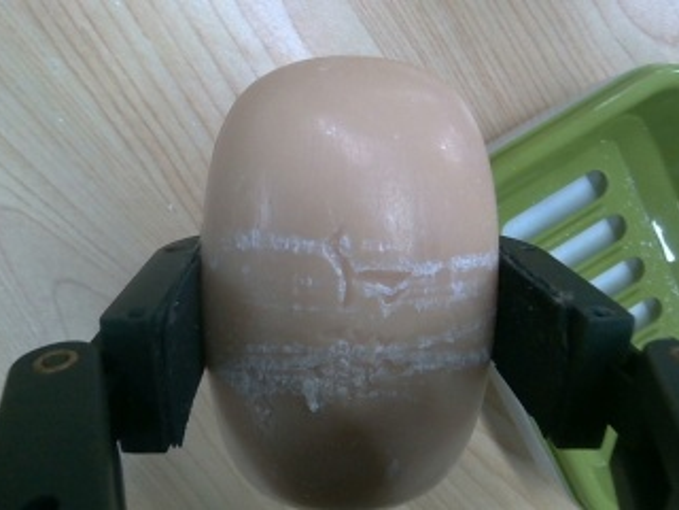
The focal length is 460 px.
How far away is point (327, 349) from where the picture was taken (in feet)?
0.25

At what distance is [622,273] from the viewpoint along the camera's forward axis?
0.17 m

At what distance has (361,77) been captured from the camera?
7.9cm

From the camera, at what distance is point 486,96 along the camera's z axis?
161mm

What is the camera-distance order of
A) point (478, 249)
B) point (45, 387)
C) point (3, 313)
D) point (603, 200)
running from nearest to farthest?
point (45, 387) < point (478, 249) < point (3, 313) < point (603, 200)

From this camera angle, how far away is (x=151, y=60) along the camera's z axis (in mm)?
142

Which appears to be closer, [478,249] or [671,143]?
[478,249]

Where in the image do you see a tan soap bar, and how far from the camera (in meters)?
(349, 277), 0.075 meters

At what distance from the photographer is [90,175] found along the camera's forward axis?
143 mm

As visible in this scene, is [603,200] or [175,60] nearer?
[175,60]

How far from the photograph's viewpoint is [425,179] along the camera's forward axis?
0.08 meters

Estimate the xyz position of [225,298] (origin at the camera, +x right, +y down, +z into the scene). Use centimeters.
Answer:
(-2.0, 0.8, 8.1)

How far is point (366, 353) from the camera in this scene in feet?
0.25

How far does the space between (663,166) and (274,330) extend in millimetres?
150

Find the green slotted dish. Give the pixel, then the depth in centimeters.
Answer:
(654, 232), 16.8 centimeters

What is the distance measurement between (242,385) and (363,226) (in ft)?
0.12

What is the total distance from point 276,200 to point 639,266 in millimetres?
153

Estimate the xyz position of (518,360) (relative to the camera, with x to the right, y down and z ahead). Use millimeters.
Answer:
(32, 19, 85)

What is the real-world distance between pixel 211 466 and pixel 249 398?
9.5cm
